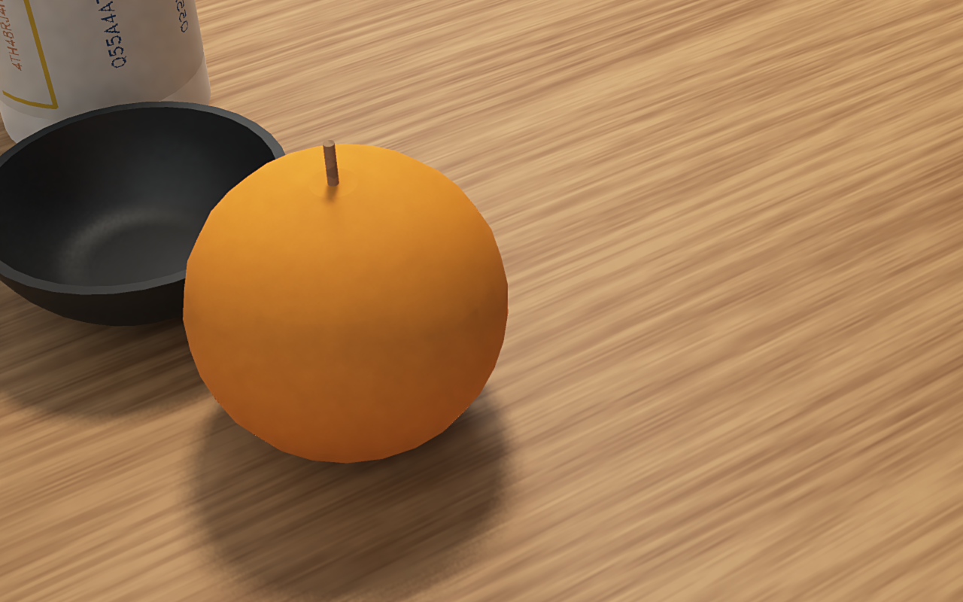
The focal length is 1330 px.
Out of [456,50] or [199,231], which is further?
[456,50]

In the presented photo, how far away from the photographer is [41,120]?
400mm

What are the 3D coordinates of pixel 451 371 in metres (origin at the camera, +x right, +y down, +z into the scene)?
(-0.006, 0.015, 0.281)

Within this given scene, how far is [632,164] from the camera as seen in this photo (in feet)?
1.31

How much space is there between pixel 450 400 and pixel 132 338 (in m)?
0.10

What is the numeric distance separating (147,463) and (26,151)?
104mm

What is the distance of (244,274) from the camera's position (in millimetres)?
274

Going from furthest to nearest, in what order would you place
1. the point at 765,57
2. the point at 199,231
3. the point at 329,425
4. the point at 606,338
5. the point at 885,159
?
the point at 765,57 > the point at 885,159 > the point at 199,231 > the point at 606,338 > the point at 329,425

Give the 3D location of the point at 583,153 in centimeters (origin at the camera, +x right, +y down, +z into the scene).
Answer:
(3.1, -4.5, 40.5)

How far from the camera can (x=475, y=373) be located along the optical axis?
0.949 feet

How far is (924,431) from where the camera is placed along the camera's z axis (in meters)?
0.32

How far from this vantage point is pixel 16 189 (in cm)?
36.1

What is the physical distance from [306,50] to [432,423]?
20.6 cm

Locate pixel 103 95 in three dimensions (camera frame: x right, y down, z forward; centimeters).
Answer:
(-11.2, -6.1, 39.3)

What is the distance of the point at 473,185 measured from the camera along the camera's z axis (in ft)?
1.29

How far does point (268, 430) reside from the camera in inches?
11.25

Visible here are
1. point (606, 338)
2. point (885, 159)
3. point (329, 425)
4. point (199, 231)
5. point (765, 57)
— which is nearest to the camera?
point (329, 425)

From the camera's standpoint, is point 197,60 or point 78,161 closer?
point 78,161

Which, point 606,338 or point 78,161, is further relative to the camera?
point 78,161

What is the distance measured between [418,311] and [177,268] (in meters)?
0.11

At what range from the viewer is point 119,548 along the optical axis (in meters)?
0.30

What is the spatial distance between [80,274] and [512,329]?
11.9 cm

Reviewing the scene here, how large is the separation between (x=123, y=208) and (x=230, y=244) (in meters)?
0.11
